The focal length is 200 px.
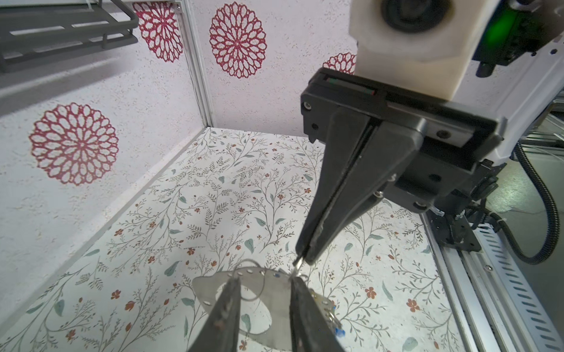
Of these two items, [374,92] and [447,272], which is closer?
[374,92]

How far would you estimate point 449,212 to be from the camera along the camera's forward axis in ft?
1.514

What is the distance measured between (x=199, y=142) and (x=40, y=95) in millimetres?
417

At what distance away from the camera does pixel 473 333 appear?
0.334m

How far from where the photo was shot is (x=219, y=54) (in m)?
0.695

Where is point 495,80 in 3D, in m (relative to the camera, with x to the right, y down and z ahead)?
(0.571, -0.242, 0.590)

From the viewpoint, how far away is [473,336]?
332 mm

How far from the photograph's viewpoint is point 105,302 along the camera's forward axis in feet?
1.091

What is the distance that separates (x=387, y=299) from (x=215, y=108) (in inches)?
31.94

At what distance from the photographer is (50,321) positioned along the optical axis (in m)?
0.307

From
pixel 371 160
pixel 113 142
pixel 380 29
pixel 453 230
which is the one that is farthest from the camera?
pixel 113 142

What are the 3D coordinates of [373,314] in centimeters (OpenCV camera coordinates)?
(14.8, 21.1, 34.1)

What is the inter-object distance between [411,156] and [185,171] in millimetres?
618

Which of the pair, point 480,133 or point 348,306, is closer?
point 480,133

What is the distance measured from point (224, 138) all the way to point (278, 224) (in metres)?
0.423

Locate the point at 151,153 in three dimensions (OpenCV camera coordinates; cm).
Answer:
(-41.9, -6.9, 60.4)

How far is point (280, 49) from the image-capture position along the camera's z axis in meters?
0.651

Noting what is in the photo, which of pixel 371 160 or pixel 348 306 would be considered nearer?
pixel 371 160

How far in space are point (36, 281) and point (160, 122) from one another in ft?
1.507

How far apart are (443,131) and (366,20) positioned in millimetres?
75

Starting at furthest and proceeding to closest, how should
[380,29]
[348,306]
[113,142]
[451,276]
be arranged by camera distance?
1. [113,142]
2. [451,276]
3. [348,306]
4. [380,29]

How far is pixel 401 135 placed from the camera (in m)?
0.105

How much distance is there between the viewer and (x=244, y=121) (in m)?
0.838
